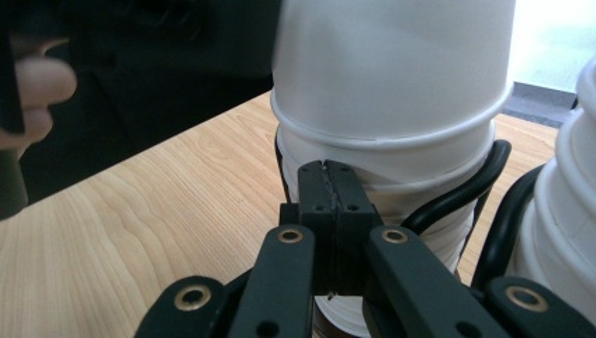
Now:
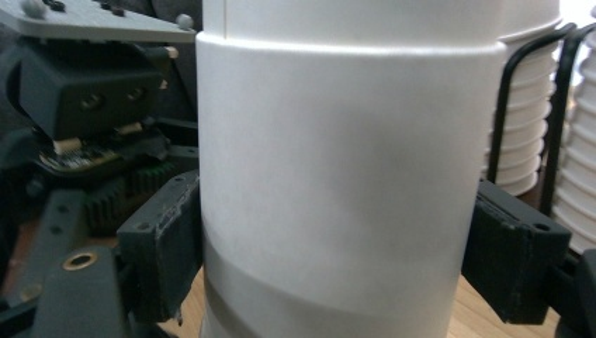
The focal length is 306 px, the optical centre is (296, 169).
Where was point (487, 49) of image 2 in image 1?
moved
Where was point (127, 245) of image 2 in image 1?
on the gripper
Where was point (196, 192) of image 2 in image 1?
on the gripper
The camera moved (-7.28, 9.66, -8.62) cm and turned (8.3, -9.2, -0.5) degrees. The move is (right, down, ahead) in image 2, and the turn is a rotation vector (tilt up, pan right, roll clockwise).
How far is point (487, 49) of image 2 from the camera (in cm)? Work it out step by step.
In image 1: it moved, so can't triangulate
Estimated depth ≈ 5.0 cm
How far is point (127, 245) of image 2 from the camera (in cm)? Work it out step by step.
In image 1: it moves with the camera, so can't triangulate
Estimated depth ≈ 6.1 cm
